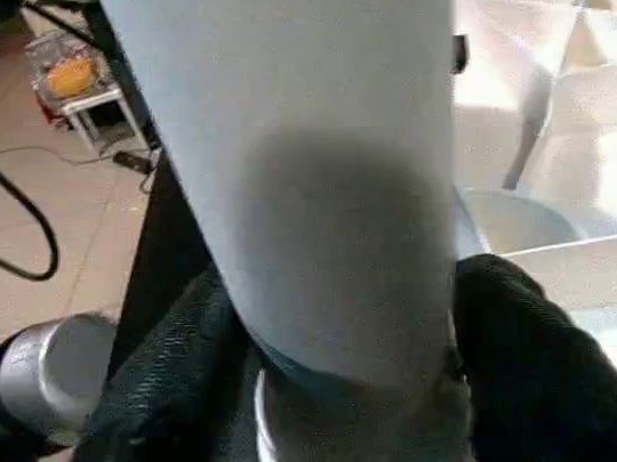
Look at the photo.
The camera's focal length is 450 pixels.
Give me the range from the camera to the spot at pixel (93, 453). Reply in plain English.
It's about 2.4 inches away.
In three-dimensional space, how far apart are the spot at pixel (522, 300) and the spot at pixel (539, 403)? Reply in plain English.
Somewhere around 0.7 inches.
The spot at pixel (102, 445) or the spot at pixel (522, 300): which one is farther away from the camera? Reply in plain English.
Farther: the spot at pixel (522, 300)
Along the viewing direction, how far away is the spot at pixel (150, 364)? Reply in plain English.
It's 2.8 inches away.
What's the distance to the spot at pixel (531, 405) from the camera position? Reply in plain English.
The spot at pixel (531, 405) sits about 2.8 inches away.
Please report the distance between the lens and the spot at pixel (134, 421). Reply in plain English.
Maybe 2.5 inches.
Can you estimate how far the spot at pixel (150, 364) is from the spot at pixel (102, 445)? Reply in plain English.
About 0.5 inches apart.
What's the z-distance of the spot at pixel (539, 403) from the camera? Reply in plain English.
Its depth is about 2.8 inches.
